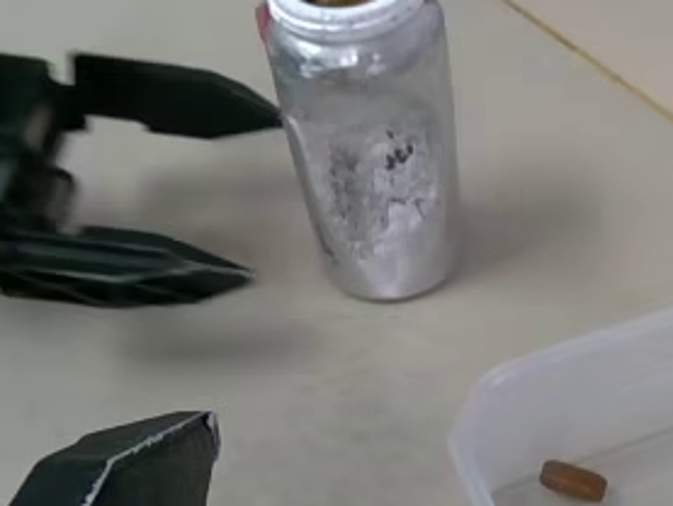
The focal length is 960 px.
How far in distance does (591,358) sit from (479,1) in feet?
0.77

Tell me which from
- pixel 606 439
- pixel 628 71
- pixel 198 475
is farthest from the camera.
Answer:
pixel 628 71

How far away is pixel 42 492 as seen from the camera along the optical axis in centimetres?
7.4

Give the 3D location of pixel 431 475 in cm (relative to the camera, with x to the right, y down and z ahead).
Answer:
(2.9, 6.9, 29.1)

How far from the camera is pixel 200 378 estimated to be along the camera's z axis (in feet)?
1.11

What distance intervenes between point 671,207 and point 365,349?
12.7cm

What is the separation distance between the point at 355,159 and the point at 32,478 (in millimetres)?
235

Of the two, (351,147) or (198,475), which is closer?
(198,475)

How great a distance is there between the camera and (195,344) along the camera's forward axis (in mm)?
349

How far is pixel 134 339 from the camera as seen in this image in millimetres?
355

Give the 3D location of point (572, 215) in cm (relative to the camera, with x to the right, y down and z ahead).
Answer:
(8.9, -1.4, 35.9)

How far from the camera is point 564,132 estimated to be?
39.2cm

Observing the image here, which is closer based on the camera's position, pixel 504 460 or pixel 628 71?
pixel 504 460

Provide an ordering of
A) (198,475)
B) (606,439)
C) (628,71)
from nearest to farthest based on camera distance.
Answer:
(198,475) < (606,439) < (628,71)

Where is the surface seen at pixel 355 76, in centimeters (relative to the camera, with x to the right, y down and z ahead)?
(0.6, -5.0, 28.7)

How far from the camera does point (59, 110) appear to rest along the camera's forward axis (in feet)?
1.11

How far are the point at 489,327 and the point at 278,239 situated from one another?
9.5 cm

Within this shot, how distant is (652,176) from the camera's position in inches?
14.42

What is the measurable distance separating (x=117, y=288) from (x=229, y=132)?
7.8 centimetres

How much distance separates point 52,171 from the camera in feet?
1.08

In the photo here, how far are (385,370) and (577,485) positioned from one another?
0.08 metres

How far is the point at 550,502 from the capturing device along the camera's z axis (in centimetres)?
27.6
